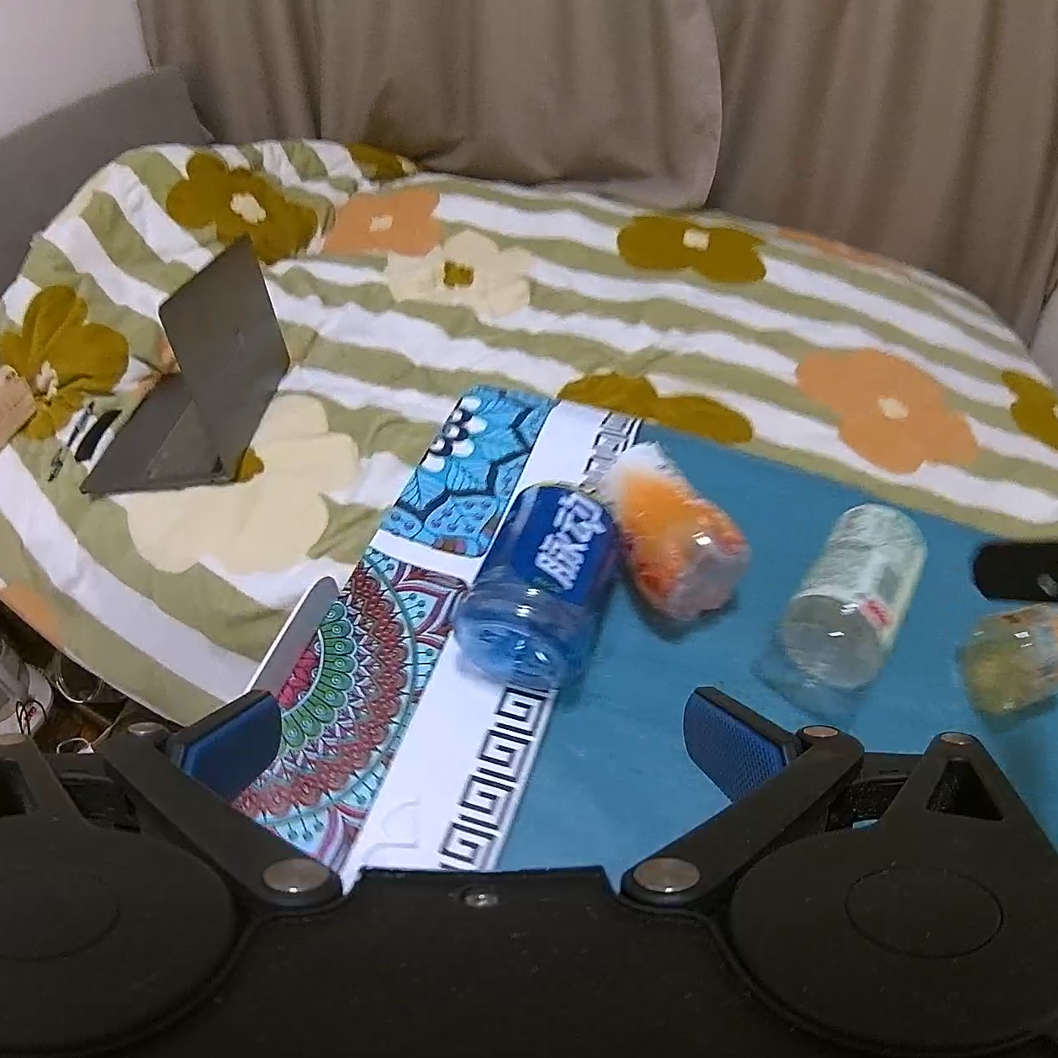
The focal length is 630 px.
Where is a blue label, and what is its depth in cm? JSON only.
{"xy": [558, 535], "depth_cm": 29.3}
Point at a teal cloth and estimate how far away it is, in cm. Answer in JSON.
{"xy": [613, 785], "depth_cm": 27.7}
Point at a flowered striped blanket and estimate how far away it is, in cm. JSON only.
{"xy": [412, 288], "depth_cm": 91.8}
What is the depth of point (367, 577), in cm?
34.8
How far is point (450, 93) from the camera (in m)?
1.183
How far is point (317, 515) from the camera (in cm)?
64.3
